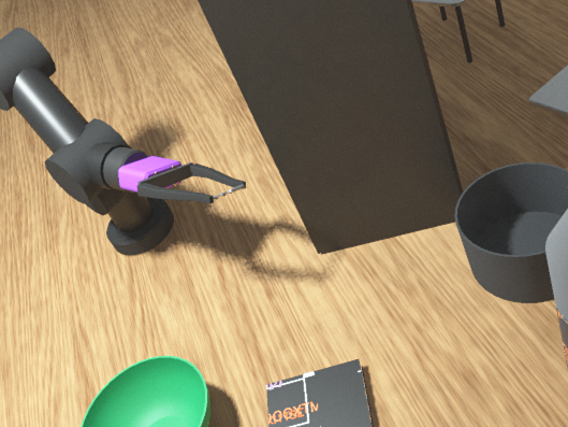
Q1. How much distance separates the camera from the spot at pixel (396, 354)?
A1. The camera is 97.3 centimetres from the spot at pixel (396, 354).

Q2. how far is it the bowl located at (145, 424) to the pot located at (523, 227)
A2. Just about 59.9 centimetres.

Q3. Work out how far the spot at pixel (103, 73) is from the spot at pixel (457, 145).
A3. Estimated: 105.5 centimetres.

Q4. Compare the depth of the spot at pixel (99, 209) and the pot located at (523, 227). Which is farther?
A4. The spot at pixel (99, 209), it's more distant.

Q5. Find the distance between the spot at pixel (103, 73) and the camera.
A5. Depth: 190.3 centimetres.

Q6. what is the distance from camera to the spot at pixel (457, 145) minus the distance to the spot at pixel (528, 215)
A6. Roughly 16.5 centimetres farther from the camera.

